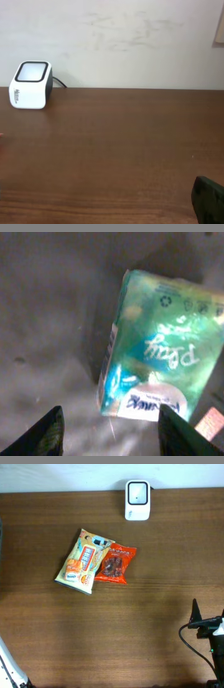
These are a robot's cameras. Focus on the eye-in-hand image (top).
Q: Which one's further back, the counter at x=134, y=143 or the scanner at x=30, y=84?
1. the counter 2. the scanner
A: 2. the scanner
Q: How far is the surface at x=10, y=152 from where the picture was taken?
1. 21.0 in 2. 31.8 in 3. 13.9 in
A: 3. 13.9 in
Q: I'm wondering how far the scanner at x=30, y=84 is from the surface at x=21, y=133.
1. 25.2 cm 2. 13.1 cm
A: 2. 13.1 cm
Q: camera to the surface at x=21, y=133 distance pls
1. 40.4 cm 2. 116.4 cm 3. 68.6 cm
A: 1. 40.4 cm
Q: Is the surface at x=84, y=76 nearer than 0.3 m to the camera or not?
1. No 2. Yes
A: 1. No
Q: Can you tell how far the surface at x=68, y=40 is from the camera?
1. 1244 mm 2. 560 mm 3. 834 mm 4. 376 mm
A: 2. 560 mm
